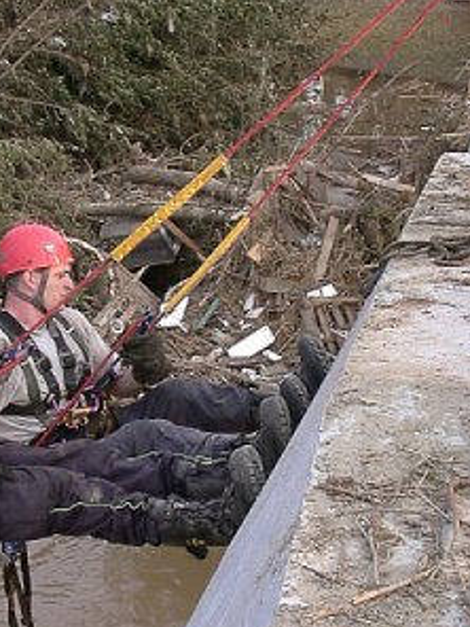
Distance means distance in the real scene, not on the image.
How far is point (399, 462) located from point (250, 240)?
9.65 meters

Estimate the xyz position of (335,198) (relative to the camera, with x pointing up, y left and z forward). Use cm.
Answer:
(110, -96, 1534)

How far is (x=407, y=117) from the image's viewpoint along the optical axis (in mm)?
18859

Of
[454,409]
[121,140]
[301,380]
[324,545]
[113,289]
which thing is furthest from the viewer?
[121,140]

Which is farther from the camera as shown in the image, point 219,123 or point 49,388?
point 219,123

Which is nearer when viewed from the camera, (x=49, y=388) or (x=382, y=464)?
(x=382, y=464)

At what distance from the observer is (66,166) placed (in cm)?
1691

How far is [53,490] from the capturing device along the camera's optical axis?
20.4 feet

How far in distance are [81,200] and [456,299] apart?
949 cm

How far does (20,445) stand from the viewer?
21.2 feet

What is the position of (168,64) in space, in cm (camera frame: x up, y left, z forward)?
(284, 76, 1833)

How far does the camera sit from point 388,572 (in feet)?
15.5

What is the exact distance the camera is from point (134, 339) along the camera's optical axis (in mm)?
6694

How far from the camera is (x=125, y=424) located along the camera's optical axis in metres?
6.80

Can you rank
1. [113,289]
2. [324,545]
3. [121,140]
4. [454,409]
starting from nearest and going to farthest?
[324,545], [454,409], [113,289], [121,140]

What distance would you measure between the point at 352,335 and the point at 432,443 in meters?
1.64

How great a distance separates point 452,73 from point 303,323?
349 inches

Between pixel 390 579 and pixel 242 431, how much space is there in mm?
2364

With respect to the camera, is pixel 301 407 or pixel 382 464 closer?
pixel 382 464

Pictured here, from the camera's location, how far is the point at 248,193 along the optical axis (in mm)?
15828

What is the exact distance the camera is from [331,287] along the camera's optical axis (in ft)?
47.7

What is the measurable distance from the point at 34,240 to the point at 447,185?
139 inches

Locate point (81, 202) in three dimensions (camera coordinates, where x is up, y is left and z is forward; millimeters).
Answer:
(1133, 1564, 16281)
